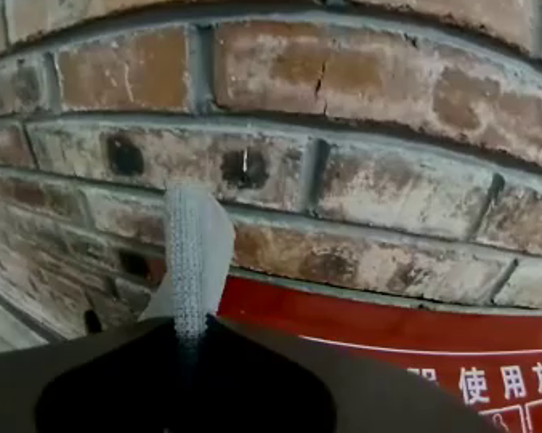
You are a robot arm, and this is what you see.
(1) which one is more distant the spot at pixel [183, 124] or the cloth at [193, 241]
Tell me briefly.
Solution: It's the spot at pixel [183, 124].
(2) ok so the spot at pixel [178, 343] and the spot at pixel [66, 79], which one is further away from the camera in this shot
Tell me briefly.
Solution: The spot at pixel [66, 79] is more distant.
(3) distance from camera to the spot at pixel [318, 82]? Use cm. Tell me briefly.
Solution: Around 11.6 centimetres.
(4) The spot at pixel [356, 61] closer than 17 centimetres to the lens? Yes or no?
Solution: Yes
